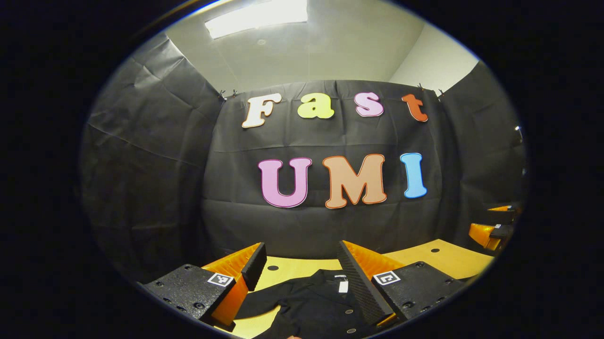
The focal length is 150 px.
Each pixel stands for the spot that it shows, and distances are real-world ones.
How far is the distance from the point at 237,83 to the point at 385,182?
8.450 feet

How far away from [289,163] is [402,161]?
623 mm

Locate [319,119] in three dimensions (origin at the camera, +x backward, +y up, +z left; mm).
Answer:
(-832, 347, -105)

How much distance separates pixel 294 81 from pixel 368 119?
1.868m

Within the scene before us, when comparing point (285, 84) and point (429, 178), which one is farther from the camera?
point (285, 84)

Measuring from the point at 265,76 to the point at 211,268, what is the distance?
2575mm

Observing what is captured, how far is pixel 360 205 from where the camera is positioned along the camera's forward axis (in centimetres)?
67.6

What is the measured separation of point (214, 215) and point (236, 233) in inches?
7.24

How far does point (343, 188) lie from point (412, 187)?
39.3 centimetres

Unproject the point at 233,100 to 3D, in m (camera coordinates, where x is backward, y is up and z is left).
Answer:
(-1.034, 0.682, 0.581)

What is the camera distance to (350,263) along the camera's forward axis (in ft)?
0.317

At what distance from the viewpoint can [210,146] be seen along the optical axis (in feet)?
2.985

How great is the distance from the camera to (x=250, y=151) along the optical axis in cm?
84.9

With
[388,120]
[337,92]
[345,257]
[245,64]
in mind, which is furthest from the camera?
[245,64]

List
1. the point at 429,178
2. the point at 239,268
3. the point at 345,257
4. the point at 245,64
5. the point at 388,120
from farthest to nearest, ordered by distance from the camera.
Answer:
1. the point at 245,64
2. the point at 388,120
3. the point at 429,178
4. the point at 345,257
5. the point at 239,268

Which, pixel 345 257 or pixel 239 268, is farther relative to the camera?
pixel 345 257

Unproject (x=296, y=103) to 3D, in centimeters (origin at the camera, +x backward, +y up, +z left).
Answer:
(-90.0, 51.5, 3.6)

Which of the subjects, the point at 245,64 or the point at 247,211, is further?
the point at 245,64

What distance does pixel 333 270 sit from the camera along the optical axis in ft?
1.592

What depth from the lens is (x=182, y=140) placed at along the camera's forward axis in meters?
0.621

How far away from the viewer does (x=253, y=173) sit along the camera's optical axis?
80.2 cm

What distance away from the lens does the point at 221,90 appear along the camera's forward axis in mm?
1007

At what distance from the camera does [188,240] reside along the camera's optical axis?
58.6 centimetres
